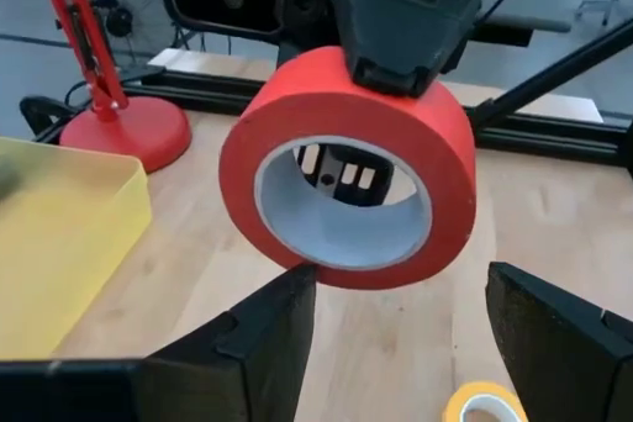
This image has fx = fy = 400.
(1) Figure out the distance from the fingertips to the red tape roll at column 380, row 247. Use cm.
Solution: 0.9
